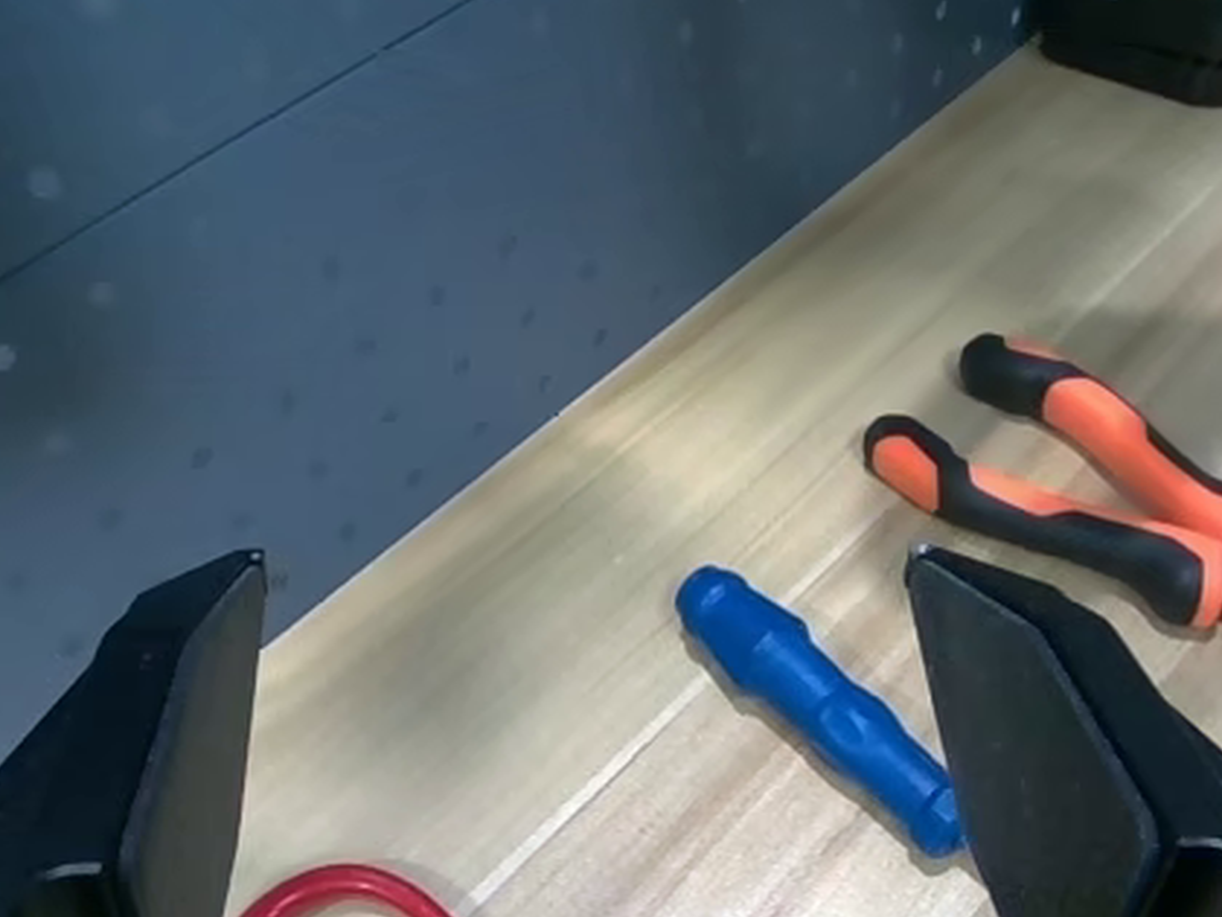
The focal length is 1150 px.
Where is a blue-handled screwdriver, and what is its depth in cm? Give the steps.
Location: (763, 644)
Edge pixels: (804, 732), (853, 682)
Apparent size = sqrt((853 - 804)^2 + (732 - 682)^2) = 70 px
Actual size ≈ 1.6 cm
Distance from the camera = focal length * actual size / apparent size = 1150 * 1.6 / 70 = 26.3 cm
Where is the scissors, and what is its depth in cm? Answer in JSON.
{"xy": [1208, 563], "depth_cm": 27.6}
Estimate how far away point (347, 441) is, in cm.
30.4
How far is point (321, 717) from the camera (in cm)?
30.2
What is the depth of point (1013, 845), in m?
0.105
